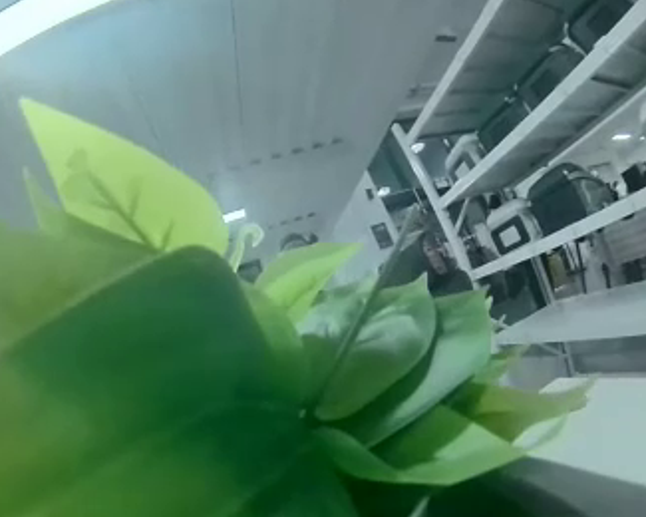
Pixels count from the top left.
Q1. How far into the scene is point [2, 185], counting from the camera? (in metres) Just the number.
A1. 1.59

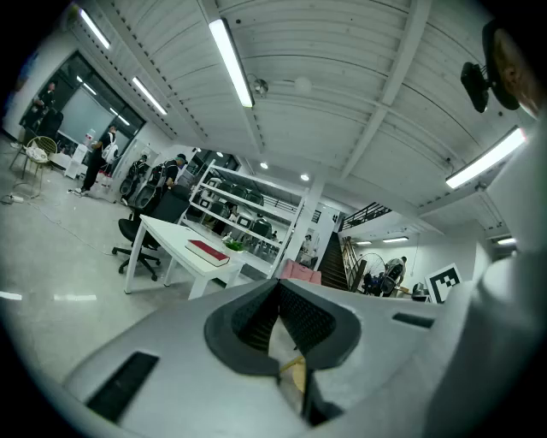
Q2. How far into the scene is point [332, 275], counting from the camera? (in metres) Just the number.
A2. 4.22

